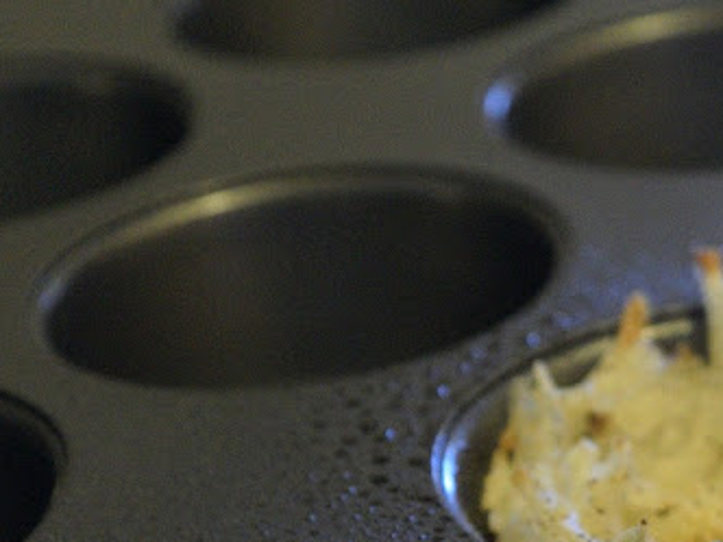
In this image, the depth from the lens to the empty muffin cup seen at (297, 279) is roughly 363 mm.
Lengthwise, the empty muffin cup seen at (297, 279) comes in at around 70 mm.
